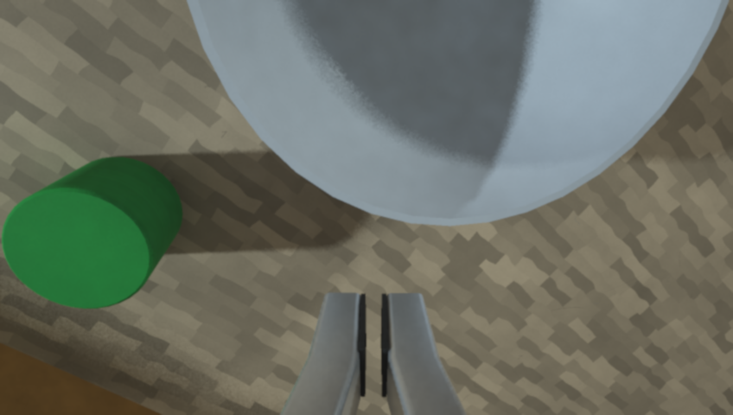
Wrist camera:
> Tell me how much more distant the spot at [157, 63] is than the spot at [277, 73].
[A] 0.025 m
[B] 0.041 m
A
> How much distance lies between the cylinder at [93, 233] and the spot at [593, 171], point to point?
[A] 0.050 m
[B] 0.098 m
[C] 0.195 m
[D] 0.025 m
C
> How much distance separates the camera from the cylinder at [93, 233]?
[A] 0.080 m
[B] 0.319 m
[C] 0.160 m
C
